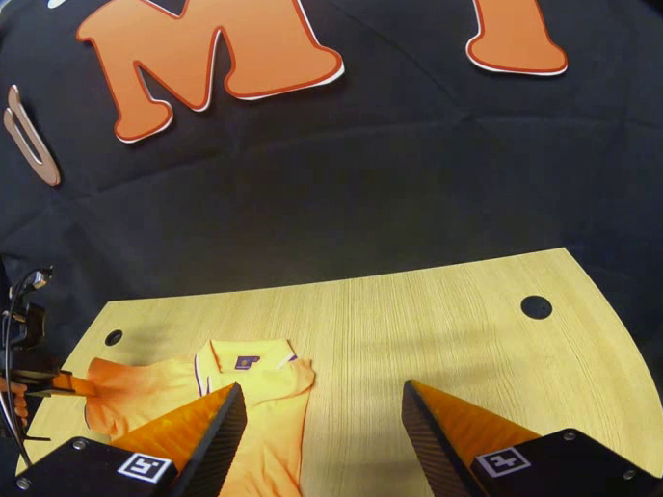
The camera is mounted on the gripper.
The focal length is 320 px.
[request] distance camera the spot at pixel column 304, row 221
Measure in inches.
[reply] 18.6
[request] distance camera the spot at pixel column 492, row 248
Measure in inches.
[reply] 19.2
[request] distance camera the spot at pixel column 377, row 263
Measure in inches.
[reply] 20.8
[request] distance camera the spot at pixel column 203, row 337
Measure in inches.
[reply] 19.4
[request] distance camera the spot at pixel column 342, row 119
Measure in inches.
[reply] 13.9
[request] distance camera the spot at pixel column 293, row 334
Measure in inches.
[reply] 18.3
